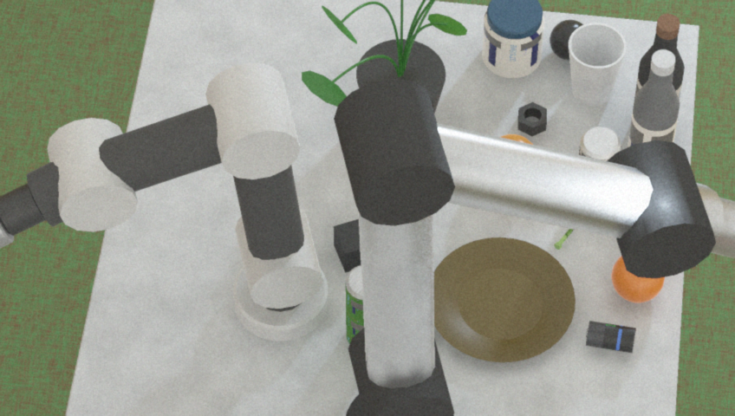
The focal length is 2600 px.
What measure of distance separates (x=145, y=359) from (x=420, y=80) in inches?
20.68

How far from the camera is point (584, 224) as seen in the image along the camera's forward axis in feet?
9.381

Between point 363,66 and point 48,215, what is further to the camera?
point 363,66

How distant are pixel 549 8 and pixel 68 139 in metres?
1.784

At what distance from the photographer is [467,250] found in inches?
134.73

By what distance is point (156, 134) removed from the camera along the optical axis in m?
3.065

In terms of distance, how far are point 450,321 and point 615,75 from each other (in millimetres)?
433

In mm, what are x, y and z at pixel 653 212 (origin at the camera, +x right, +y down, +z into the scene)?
(316, 5, 2866)

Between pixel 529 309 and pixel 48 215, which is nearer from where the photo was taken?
pixel 48 215

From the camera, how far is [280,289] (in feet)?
10.735

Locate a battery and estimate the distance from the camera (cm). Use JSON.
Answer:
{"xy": [610, 336], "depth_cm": 332.7}

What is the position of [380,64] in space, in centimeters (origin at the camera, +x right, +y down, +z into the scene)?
(1.7, -19.2, 347.9)

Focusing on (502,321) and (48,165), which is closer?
(48,165)

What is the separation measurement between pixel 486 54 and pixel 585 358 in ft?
1.597

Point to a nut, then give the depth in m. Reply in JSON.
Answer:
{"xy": [532, 112], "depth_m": 3.556}

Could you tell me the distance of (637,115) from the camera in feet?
11.168

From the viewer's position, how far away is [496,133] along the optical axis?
11.643 ft

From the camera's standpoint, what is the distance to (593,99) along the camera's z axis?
3.558 metres

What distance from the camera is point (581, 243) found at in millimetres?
3445
